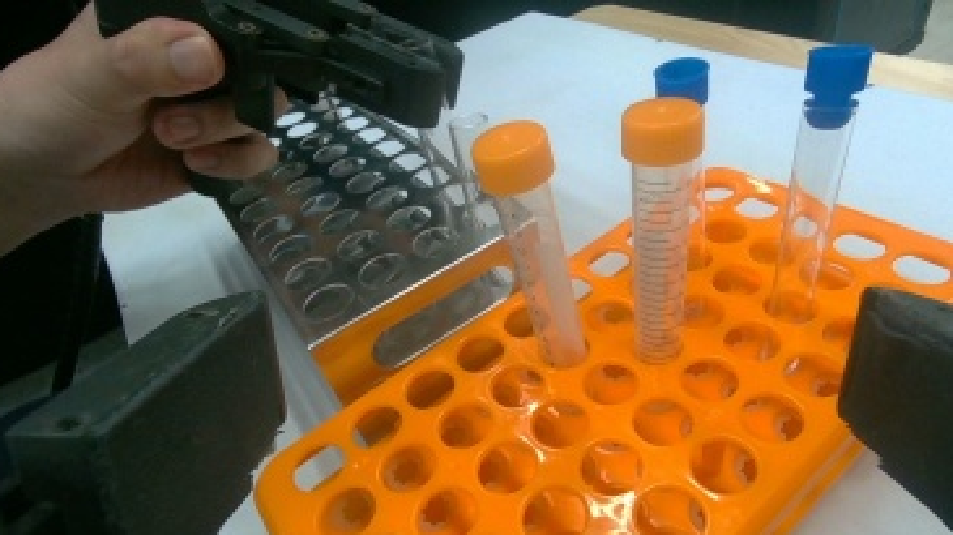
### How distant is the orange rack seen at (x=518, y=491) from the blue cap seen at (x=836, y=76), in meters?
Around 0.146 m.

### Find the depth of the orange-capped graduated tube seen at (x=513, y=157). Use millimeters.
I'd estimate 143 mm.

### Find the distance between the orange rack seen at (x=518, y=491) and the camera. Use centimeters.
Its depth is about 16.5 cm.

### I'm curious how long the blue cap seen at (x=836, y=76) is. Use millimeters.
Looks like 21 mm.

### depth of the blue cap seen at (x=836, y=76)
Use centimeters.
It's about 15.4 cm away.

